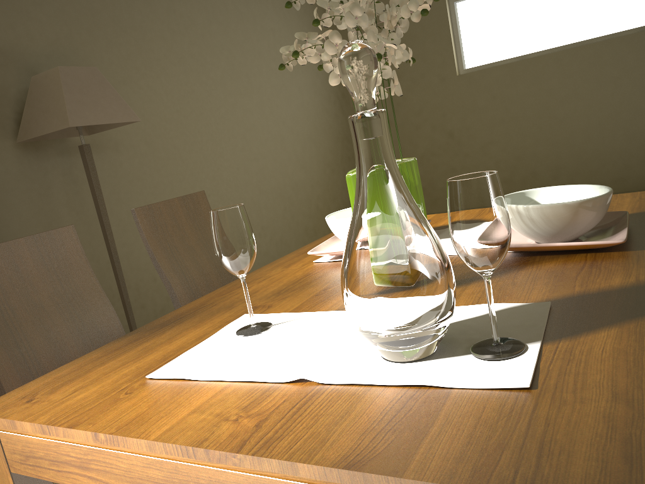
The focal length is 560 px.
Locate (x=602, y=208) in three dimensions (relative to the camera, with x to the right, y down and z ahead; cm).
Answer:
(56, -7, 112)

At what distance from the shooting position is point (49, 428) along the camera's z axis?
797 millimetres

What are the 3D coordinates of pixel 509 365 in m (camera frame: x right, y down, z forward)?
(0.23, 0.15, 0.69)

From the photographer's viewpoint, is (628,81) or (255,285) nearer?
(255,285)

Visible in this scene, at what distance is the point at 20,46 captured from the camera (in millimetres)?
3332

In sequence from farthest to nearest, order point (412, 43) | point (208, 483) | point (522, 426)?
point (412, 43), point (208, 483), point (522, 426)

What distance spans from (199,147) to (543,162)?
146 inches

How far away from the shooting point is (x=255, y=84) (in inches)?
209

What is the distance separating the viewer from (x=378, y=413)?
0.64m

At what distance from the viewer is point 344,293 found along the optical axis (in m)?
0.75

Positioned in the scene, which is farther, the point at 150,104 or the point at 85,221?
the point at 150,104

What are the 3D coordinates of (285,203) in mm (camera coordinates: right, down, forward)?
(-368, -387, 5583)

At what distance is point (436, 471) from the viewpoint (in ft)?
1.69

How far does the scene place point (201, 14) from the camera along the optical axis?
4.73m

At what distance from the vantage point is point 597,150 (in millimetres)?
5777

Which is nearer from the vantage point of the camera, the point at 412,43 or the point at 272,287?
the point at 272,287

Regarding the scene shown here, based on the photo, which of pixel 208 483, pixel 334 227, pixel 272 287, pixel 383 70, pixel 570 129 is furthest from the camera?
pixel 570 129

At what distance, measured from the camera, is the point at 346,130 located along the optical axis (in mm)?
6821

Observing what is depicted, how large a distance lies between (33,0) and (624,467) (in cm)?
396

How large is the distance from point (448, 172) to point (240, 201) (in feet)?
9.12

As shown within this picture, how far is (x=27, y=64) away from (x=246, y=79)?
85.5 inches

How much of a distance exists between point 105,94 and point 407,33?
4197mm

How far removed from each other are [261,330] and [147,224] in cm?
93
